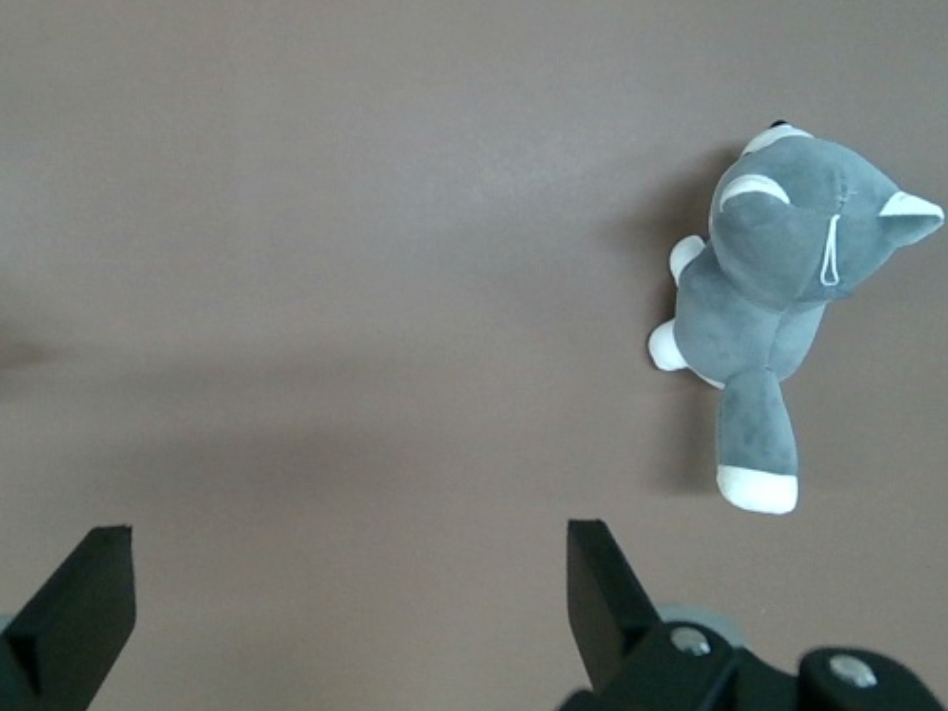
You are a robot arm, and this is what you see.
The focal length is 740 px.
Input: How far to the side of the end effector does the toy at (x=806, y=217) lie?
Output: 27 cm right.
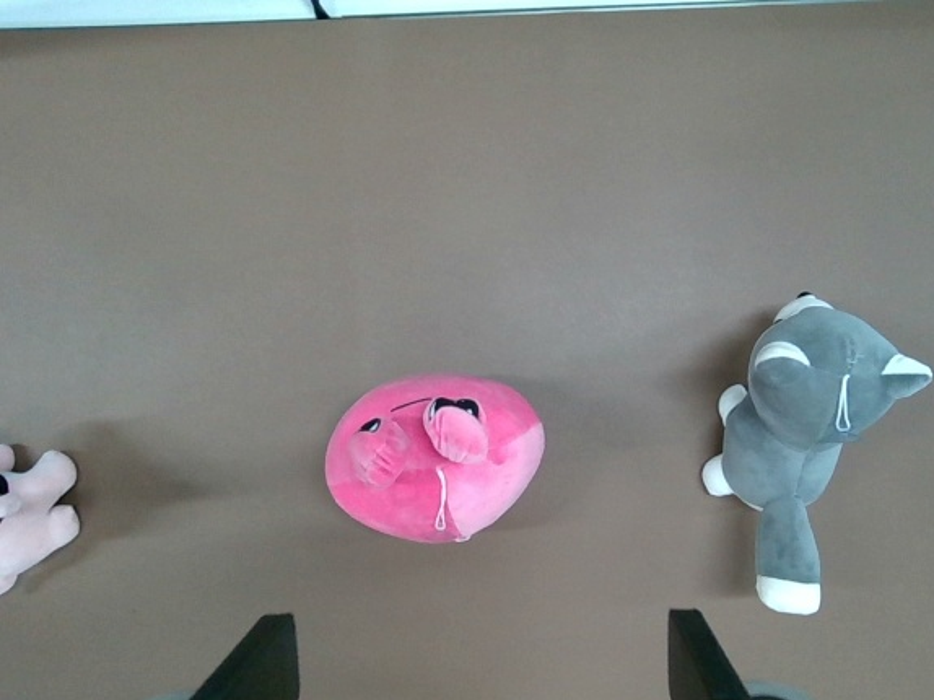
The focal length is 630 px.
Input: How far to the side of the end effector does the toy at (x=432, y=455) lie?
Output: 6 cm left.
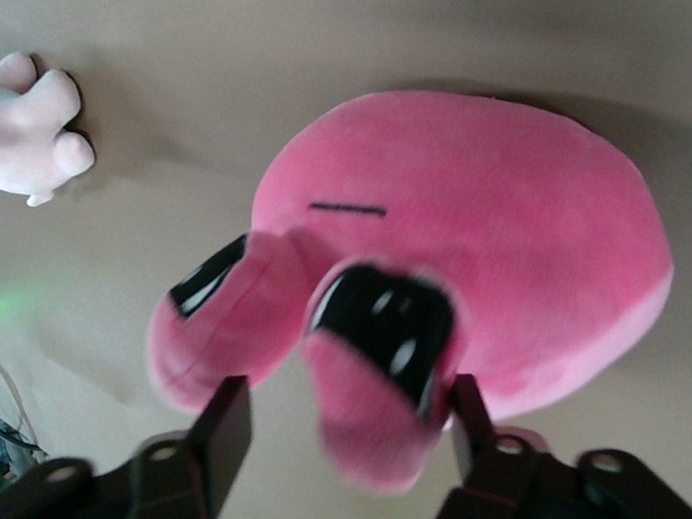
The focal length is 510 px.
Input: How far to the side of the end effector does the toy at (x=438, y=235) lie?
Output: 3 cm right.
